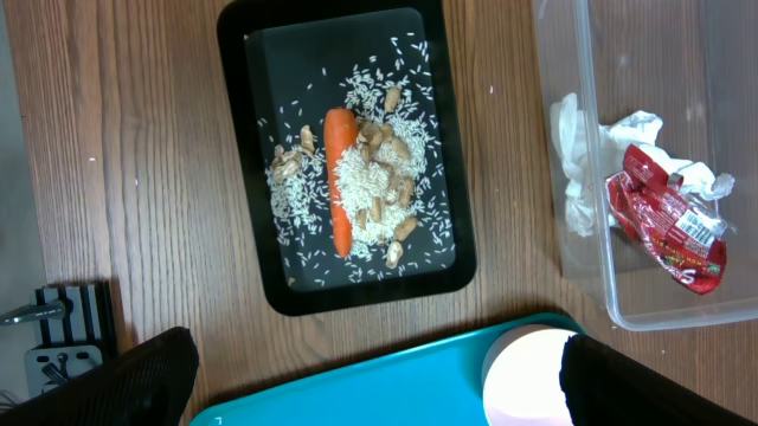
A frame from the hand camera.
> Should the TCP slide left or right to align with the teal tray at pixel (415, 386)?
Hmm, right.
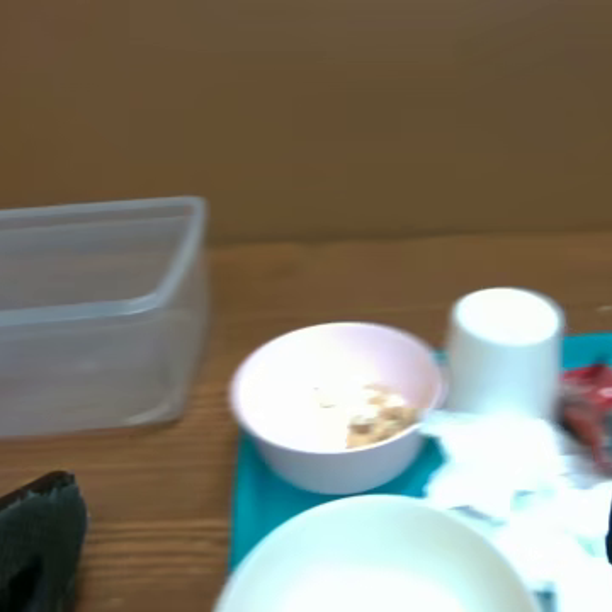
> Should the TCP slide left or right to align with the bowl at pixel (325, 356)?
Hmm, left.
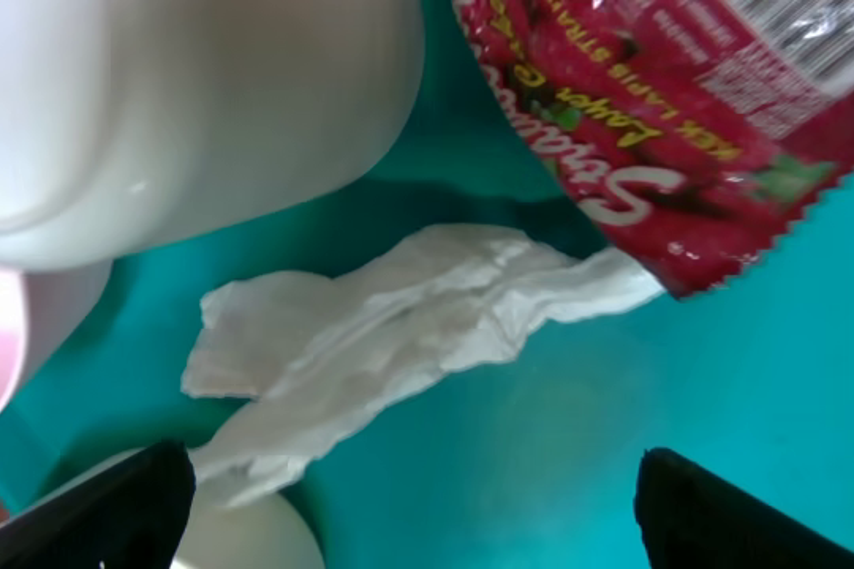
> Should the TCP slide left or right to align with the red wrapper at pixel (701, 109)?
Hmm, right.
